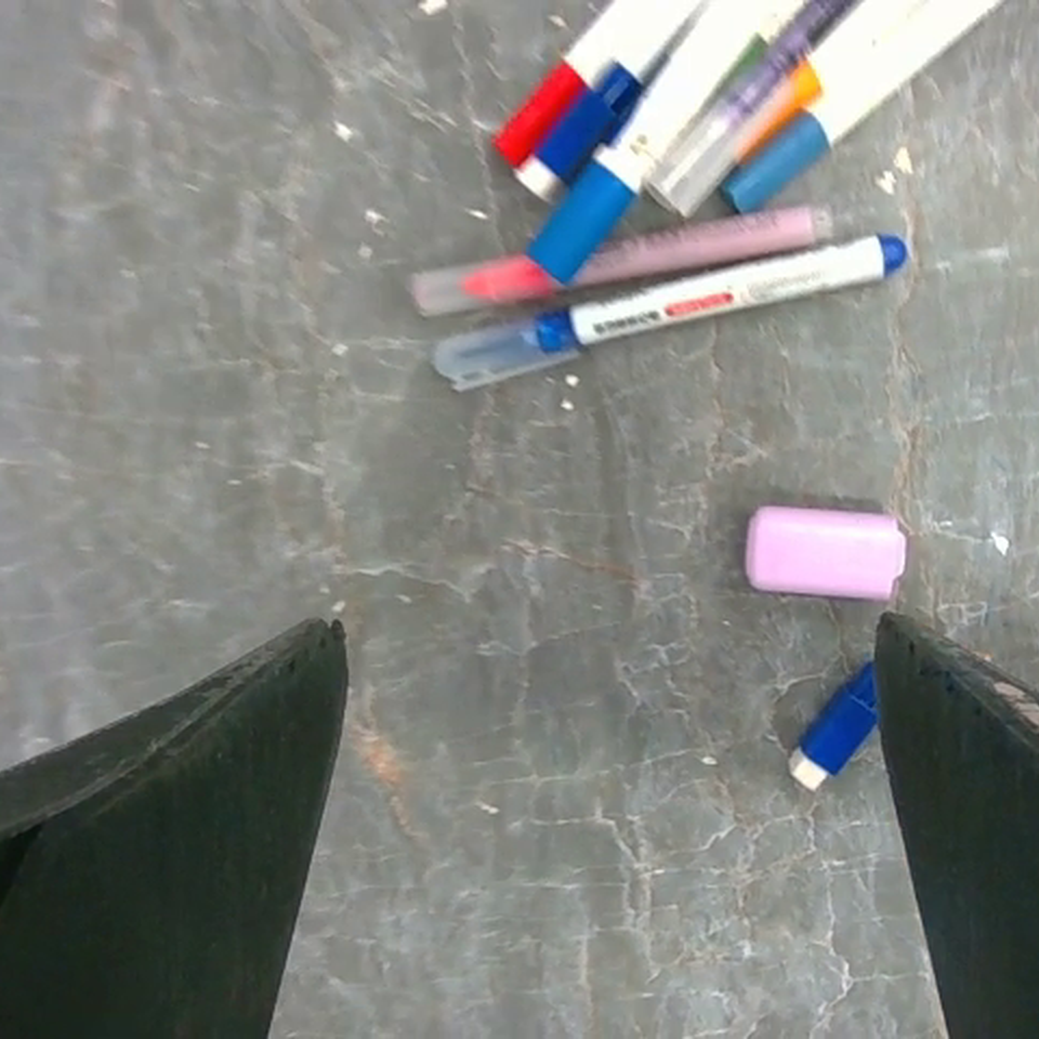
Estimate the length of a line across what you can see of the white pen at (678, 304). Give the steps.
Real span ≈ 13.6 cm
Endpoints: (438, 369), (906, 244)
Apparent span = √((906 - 438)² + (369 - 244)²) = 484 px
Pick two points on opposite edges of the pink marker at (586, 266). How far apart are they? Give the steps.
Real span ≈ 11.9 cm
Endpoints: (415, 297), (830, 223)
Apparent span = √((830 - 415)² + (297 - 223)²) = 422 px
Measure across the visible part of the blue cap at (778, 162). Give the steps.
Real span ≈ 3.0 cm
Endpoints: (733, 204), (818, 128)
Apparent span = √((818 - 733)² + (204 - 128)²) = 114 px
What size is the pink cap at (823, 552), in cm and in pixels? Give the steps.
Real span ≈ 4.2 cm
Endpoints: (748, 546), (903, 559)
Apparent span = √((903 - 748)² + (559 - 546)²) = 156 px
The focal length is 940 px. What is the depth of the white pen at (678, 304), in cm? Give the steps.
Depth = focal length · real span / apparent span = 940 · 13.6 / 484 = 26.4 cm
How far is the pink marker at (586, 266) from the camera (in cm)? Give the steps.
Depth = focal length · real span / apparent span = 940 · 11.9 / 422 = 26.5 cm
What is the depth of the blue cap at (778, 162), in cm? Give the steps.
Depth = focal length · real span / apparent span = 940 · 3.0 / 114 = 24.7 cm
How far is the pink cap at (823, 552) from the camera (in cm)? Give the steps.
Depth = focal length · real span / apparent span = 940 · 4.2 / 156 = 25.3 cm
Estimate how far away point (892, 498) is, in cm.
26.9
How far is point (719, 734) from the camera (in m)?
0.284
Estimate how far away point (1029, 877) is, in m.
0.092
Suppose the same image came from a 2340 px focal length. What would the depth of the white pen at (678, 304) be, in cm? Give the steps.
Depth = focal length · real span / apparent span = 2340 · 13.6 / 484 = 65.8 cm
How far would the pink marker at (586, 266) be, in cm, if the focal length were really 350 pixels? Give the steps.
Depth = focal length · real span / apparent span = 350 · 11.9 / 422 = 9.9 cm
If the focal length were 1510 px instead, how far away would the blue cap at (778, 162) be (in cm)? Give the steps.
Depth = focal length · real span / apparent span = 1510 · 3.0 / 114 = 39.7 cm
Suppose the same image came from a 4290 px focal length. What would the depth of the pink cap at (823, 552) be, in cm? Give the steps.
Depth = focal length · real span / apparent span = 4290 · 4.2 / 156 = 115.5 cm
